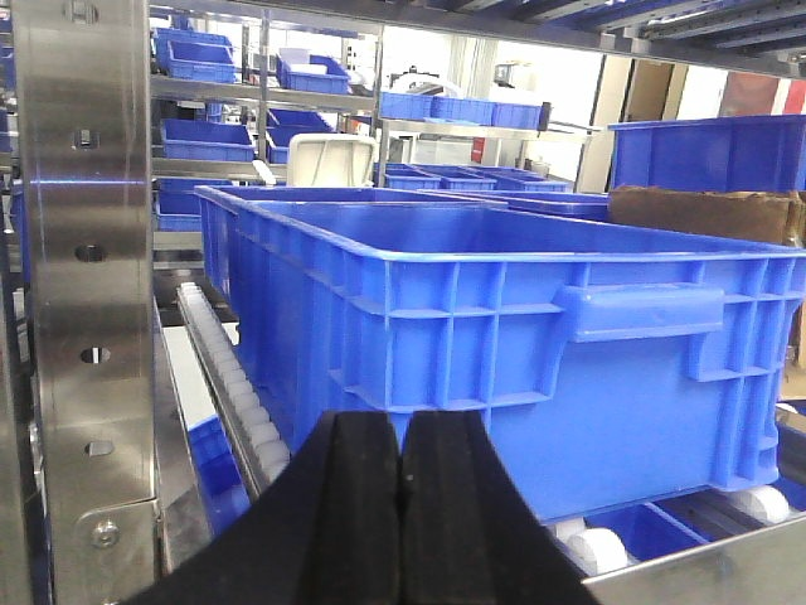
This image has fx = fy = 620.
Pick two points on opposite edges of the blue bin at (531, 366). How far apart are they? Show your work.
Actual size: about 44.6 cm
Edges: (240, 328), (775, 398)
Size in pixels = sqrt((775 - 240)^2 + (398 - 328)^2) = 540 px
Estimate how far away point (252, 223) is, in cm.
55.2
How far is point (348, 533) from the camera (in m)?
0.082
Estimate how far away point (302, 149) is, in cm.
264.3
